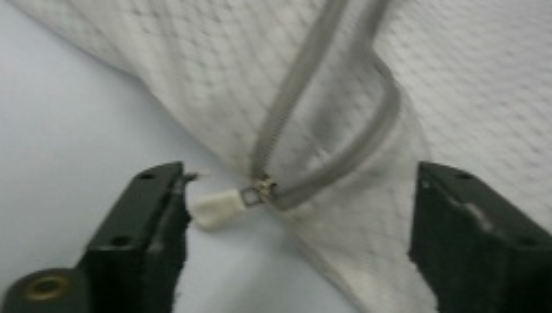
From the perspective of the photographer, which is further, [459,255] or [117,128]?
[117,128]

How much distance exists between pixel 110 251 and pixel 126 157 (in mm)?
101

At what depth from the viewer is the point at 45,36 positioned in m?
0.192

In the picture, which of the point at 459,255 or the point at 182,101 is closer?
the point at 459,255

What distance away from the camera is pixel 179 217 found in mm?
94

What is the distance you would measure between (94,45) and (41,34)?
2.6 centimetres

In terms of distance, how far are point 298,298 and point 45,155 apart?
0.099m

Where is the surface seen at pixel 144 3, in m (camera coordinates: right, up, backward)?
(-0.047, 0.055, -0.172)

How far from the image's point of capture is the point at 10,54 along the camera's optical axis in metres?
0.187

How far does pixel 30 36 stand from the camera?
0.192 meters

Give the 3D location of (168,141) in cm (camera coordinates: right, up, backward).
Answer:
(-3.8, 0.5, -16.9)

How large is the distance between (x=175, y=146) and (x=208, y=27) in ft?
0.141

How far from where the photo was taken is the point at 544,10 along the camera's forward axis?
20.6 centimetres

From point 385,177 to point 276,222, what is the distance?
0.124 ft

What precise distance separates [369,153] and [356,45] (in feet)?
0.152

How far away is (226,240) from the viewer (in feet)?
0.500

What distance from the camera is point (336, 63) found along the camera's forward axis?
17.7 centimetres

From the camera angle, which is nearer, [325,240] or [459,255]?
[459,255]

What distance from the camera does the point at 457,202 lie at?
83 millimetres

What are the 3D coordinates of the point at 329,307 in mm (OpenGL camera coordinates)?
(16, -45, -143)

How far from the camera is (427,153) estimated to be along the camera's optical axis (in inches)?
6.53
